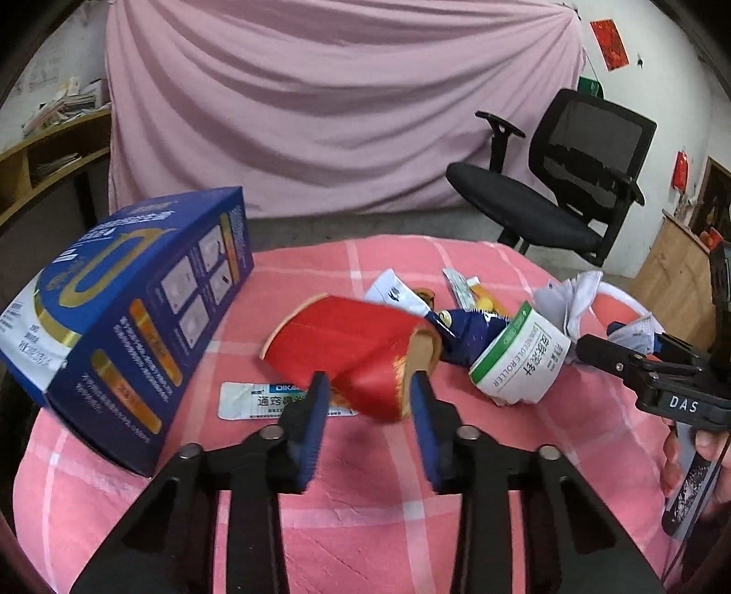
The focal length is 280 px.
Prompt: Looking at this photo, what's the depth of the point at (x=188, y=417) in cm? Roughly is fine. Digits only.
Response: 12

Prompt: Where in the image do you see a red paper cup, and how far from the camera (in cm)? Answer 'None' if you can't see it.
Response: (x=357, y=352), 13 centimeters

